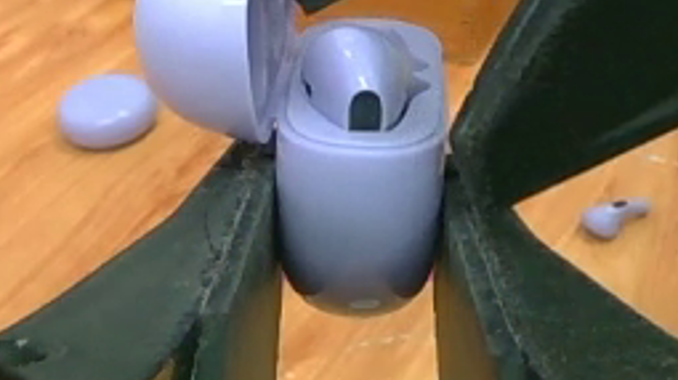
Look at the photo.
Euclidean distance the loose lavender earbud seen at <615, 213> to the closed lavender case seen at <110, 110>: 0.248 m
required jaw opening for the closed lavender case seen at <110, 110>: 0.047 m
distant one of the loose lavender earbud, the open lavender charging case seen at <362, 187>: the loose lavender earbud
